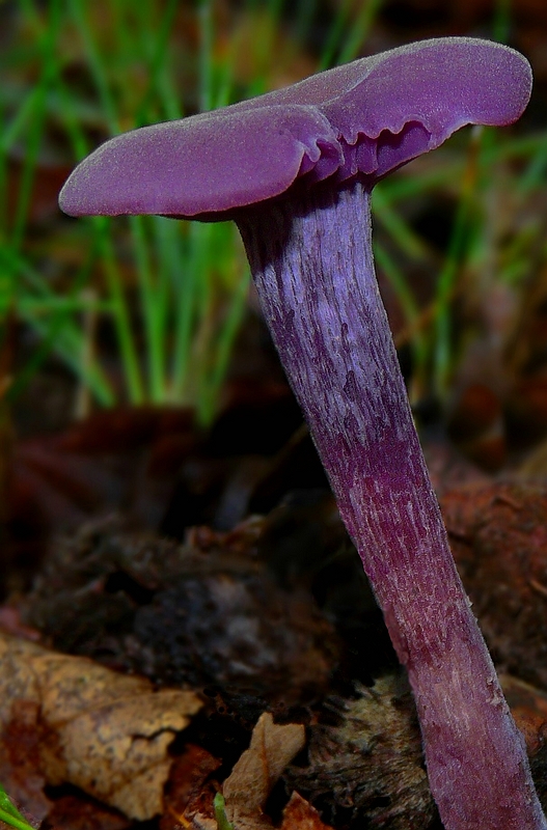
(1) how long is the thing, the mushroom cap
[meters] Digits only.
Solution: 0.041
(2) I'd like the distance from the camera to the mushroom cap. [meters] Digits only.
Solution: 0.112
